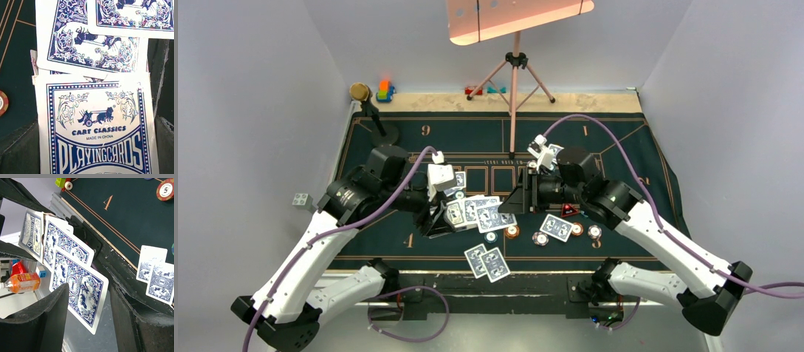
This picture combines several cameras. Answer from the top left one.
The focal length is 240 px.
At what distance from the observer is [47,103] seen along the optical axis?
0.422ft

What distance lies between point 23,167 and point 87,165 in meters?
0.04

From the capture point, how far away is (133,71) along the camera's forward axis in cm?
13.9

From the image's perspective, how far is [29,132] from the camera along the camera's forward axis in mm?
116

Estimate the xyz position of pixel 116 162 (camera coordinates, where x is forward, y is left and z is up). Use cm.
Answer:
(12.9, -1.6, -4.0)

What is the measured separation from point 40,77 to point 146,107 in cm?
6.1

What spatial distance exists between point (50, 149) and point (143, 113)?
0.05 meters

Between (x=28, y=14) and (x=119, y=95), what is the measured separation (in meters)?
0.31

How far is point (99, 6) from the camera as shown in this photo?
14.3 cm

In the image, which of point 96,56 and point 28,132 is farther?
point 96,56

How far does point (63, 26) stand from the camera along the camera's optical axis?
0.14 meters

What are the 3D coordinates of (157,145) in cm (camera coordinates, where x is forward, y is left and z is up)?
(12.7, -3.8, -3.1)

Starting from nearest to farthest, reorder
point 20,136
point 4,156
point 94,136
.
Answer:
point 4,156 < point 20,136 < point 94,136

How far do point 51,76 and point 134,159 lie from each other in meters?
0.06

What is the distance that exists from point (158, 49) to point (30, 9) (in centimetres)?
22.9

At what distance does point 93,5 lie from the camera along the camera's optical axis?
143mm

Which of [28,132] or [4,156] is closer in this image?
[4,156]

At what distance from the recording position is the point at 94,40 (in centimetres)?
13.9

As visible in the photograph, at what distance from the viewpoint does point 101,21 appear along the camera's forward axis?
142 mm

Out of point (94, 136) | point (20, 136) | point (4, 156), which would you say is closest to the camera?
point (4, 156)

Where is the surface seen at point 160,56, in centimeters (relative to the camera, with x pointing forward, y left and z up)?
(42.0, -13.3, 5.4)

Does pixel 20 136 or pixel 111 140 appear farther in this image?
pixel 111 140

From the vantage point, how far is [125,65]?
0.456ft
